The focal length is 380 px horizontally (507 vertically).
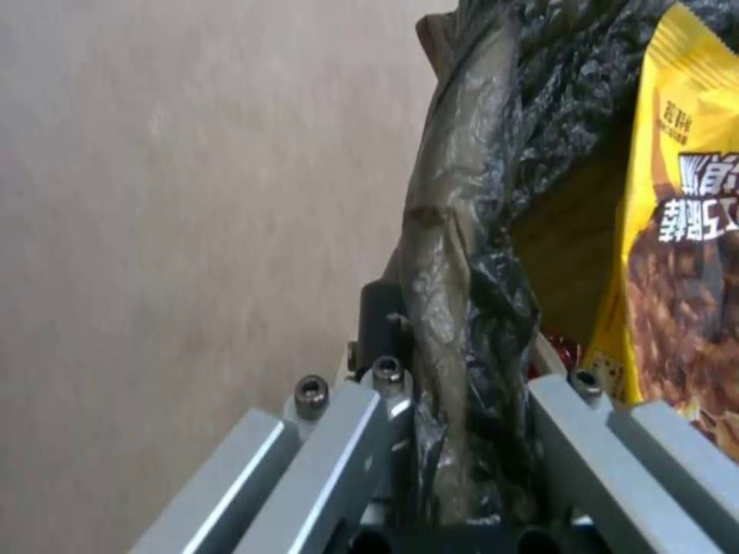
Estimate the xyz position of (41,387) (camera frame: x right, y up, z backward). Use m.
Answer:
(-0.286, -0.070, -0.332)

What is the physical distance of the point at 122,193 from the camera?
1.483 ft

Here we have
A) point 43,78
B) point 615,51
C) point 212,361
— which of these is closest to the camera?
point 615,51

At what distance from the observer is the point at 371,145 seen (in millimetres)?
545

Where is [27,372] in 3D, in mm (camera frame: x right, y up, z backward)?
(-299, -60, -333)

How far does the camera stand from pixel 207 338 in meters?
0.394

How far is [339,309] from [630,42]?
34.0 centimetres

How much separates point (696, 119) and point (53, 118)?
0.637m

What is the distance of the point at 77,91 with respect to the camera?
509 millimetres

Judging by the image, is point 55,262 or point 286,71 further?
point 286,71

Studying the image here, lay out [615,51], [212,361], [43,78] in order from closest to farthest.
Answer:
[615,51]
[212,361]
[43,78]

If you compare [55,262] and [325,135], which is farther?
[325,135]

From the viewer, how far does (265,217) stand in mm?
464

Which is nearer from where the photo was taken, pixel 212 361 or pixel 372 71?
pixel 212 361

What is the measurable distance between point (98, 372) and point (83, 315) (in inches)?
2.11

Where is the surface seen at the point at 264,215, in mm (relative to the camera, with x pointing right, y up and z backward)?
(-126, 61, -465)

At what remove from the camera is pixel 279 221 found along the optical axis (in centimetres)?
46.4

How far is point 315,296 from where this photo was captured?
0.433 meters

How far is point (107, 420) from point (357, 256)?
277 millimetres

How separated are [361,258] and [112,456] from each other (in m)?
0.285

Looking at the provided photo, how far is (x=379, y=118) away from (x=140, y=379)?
1.335ft

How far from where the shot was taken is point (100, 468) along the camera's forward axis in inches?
12.73

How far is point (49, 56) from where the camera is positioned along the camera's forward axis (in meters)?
0.529
